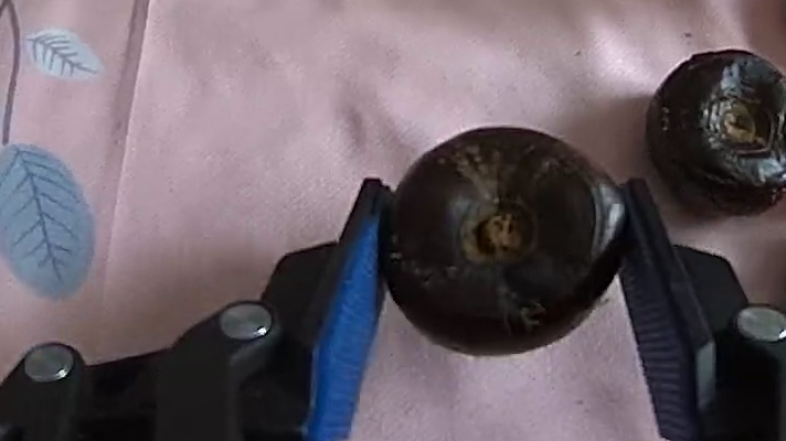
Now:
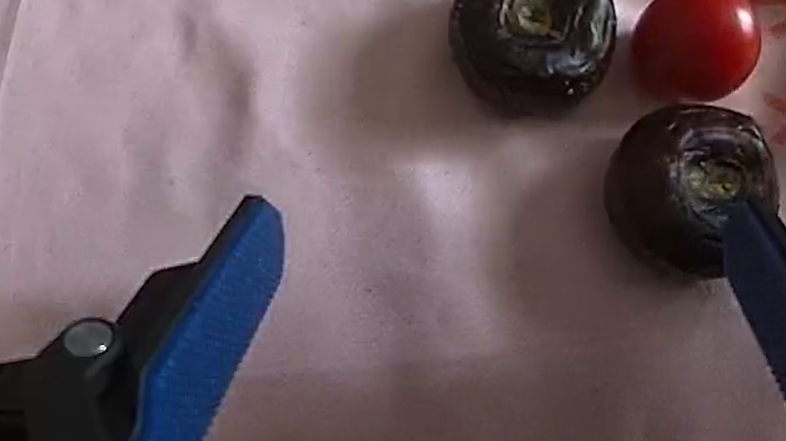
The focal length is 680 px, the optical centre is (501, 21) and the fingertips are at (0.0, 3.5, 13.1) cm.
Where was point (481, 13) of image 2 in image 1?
[691, 120]
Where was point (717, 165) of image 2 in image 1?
out of view
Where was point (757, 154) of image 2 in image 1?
out of view
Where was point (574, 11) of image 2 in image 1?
[776, 118]
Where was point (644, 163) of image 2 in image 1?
out of view
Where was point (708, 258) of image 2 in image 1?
out of view
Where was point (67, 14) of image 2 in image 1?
[198, 94]
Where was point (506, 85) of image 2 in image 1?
[708, 189]
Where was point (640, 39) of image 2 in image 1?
out of view
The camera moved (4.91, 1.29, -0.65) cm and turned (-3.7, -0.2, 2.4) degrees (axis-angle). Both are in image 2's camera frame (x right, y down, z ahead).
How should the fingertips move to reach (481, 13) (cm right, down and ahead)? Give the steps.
Same point in image 1: (691, 120)
Lens distortion: small
With the camera's turn undone = (691, 120) rotated by (3.7, 0.2, -2.4) degrees = (695, 68)
Disparity in x = 695 - 481 = 214 px
Pixels from centre = 695 - 501 = 194 px
Depth = (focal length * move right - pixels from centre * move ahead) / disparity = (680 * 4.91 - 194 * (-0.65)) / 214 = (3338.8 - (-126.1)) / 214 = 3464.9 / 214 = 16.2 cm
Right of the camera = (x - centre x) * depth / focal length = (481 - 501) * 16.2 / 680 = -0.5 cm
Down from the camera = (y - centre y) * depth / focal length = (13 - 21) * 16.2 / 680 = -0.2 cm
Offset = (right, down, depth) - fingertips = (-0.5, -0.2, 16.2) - (0.0, 3.5, 13.1) = (-0.5, -3.7, 3.1) cm
If I closed now, would that point be between the fingertips? no
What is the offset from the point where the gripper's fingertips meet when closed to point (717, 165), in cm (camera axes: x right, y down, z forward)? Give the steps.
Same point in image 1: out of view, so can't triangulate
Depth by eye: about 14.2 cm
Right of the camera: about 4.7 cm
Down from the camera: about 3.2 cm
Offset = (right, down, depth) - fingertips = (4.7, 3.2, 14.2) - (0.0, 3.5, 13.1) = (4.7, -0.3, 1.1) cm
If I closed now, would that point be between the fingertips? maybe
